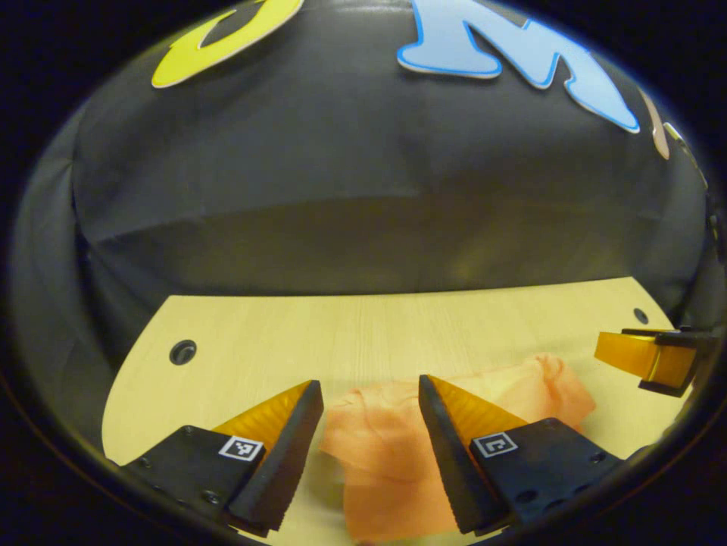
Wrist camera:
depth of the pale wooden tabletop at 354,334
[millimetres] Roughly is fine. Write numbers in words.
three hundred forty-four millimetres

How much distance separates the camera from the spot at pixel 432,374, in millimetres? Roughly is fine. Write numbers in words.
two hundred sixty-nine millimetres

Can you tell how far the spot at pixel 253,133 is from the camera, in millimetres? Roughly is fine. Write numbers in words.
two hundred forty millimetres

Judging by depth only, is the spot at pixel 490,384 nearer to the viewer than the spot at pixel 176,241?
yep

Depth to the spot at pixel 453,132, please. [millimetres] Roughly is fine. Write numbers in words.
two hundred thirty-two millimetres

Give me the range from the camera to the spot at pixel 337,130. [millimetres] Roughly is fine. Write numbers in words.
two hundred forty-three millimetres

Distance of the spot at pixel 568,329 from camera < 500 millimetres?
yep

